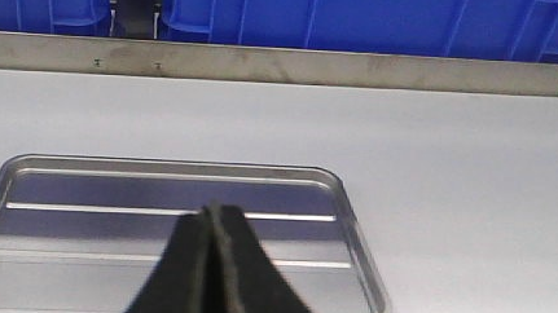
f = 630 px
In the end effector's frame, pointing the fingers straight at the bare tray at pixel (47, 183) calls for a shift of 0.104 meters to the left and 0.138 meters down.
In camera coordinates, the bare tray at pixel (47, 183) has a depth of 0.422 meters.
